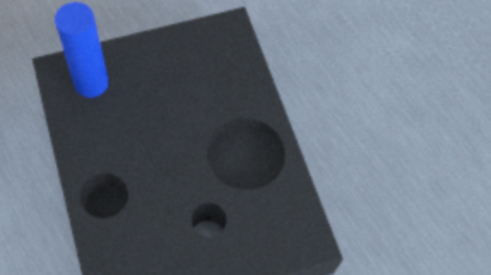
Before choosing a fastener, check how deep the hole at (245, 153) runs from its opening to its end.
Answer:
0.7 cm
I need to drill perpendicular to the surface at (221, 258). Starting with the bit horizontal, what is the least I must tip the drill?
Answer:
90°
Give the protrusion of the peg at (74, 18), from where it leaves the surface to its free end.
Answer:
4.3 cm
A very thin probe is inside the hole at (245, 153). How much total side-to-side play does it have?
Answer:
3.0 cm
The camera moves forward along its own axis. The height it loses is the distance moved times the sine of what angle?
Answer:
64°
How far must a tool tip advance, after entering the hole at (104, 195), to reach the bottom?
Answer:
1.2 cm
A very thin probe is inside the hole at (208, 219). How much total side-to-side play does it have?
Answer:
1.3 cm
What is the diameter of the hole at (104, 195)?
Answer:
1.8 cm
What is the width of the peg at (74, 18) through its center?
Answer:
1.3 cm
